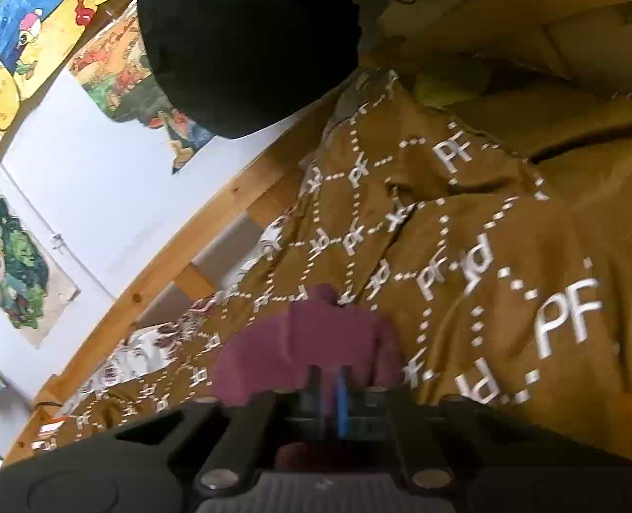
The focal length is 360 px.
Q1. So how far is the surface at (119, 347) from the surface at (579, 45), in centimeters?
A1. Approximately 85.3cm.

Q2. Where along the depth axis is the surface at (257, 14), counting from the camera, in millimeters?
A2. Roughly 272mm from the viewpoint.

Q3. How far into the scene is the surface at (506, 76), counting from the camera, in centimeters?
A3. I'd say 28.5cm.

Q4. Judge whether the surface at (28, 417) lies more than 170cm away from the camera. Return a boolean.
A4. False

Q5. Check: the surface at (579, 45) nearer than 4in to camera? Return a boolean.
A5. False

